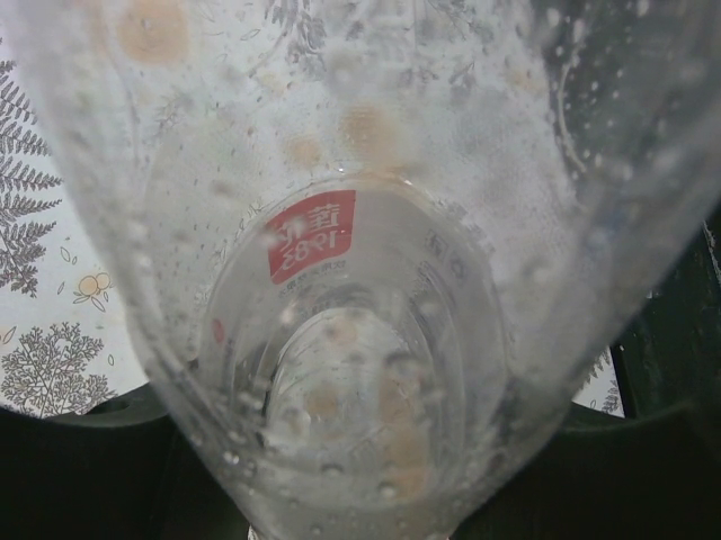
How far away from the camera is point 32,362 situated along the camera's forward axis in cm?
21.9

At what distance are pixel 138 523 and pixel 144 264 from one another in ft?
0.654

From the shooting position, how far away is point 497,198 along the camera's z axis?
255 mm

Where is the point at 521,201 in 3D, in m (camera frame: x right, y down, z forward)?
(0.098, -0.042, 0.255)

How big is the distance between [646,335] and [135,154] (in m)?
0.307

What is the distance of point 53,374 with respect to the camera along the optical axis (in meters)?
0.219

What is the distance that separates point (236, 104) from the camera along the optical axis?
26.1 cm

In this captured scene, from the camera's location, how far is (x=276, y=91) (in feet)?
0.842

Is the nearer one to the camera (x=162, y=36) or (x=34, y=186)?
(x=34, y=186)

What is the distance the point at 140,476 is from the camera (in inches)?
2.44

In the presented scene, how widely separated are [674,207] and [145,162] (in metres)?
0.315

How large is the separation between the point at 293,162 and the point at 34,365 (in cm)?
16.9

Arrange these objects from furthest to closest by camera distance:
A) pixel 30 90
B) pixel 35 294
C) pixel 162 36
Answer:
pixel 162 36 > pixel 30 90 > pixel 35 294

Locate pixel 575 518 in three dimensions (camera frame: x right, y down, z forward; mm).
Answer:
(29, 31, 56)

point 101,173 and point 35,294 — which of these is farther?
point 101,173

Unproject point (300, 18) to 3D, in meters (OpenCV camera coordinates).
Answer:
(-0.031, -0.155, 0.265)

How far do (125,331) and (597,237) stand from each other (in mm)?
263

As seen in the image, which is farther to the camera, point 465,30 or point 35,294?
point 465,30

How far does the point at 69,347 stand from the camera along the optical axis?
0.222 m

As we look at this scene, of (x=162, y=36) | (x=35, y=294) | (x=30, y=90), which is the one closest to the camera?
(x=35, y=294)

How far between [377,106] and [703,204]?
20.2 cm

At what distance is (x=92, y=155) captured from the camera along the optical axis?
0.837ft

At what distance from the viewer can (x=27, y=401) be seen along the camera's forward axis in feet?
0.708
